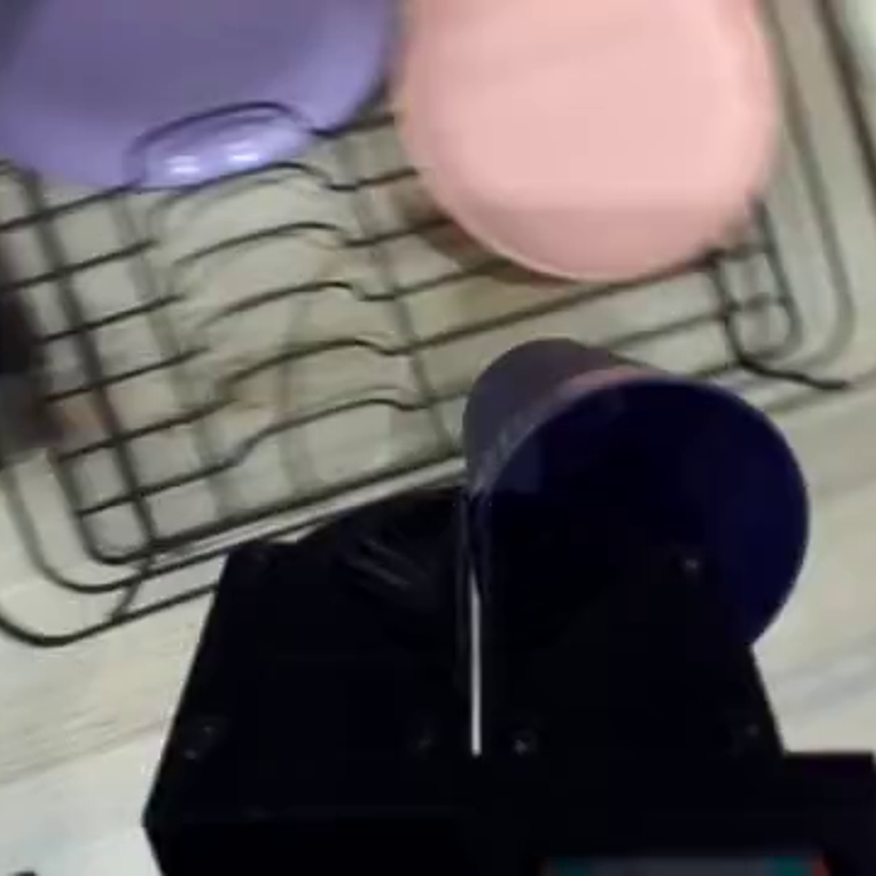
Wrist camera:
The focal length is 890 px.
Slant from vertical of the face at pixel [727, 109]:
56 degrees
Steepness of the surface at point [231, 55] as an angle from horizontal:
64 degrees
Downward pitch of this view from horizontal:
84 degrees
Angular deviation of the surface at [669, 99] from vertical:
85 degrees
